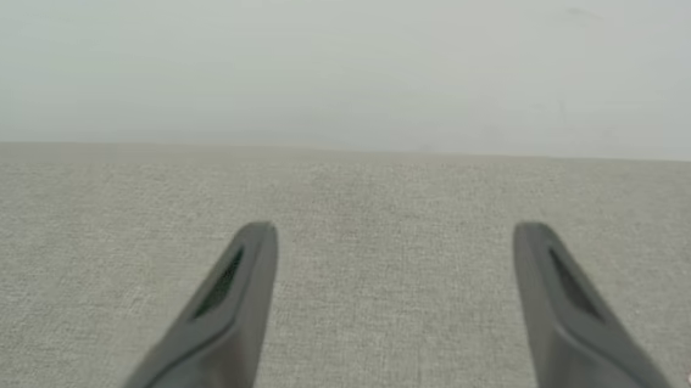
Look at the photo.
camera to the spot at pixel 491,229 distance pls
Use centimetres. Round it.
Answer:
38 cm
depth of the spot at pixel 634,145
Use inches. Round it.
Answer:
25 in
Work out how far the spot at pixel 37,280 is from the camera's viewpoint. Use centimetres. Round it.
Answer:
35 cm
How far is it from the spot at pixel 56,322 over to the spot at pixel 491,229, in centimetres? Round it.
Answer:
25 cm
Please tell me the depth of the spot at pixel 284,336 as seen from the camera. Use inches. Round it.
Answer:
12 in
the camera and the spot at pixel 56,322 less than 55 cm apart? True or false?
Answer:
true
